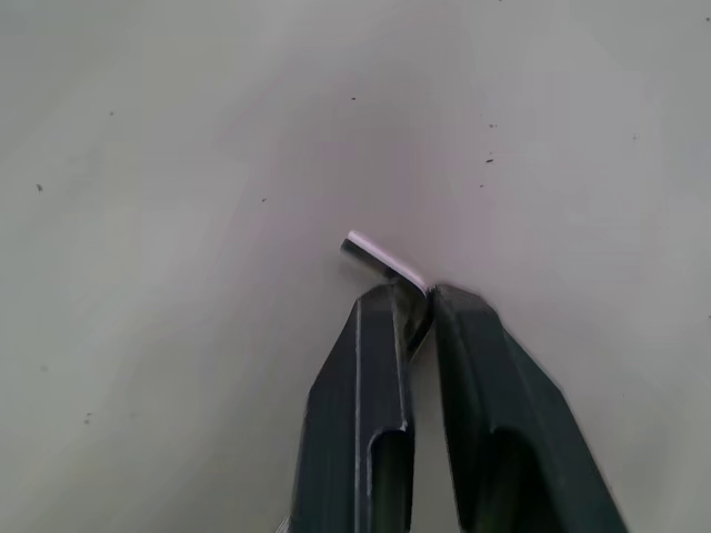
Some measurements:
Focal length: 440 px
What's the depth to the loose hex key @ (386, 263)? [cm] Roughly 10.3 centimetres
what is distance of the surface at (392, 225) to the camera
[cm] Roughly 10.6 centimetres
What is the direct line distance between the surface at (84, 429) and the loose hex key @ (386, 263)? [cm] Roughly 7.7 centimetres
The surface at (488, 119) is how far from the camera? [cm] Roughly 11.7 centimetres
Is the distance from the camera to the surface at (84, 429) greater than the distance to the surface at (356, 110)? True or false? False
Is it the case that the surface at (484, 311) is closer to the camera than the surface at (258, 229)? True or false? True
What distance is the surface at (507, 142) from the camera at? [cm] Roughly 11.5 centimetres
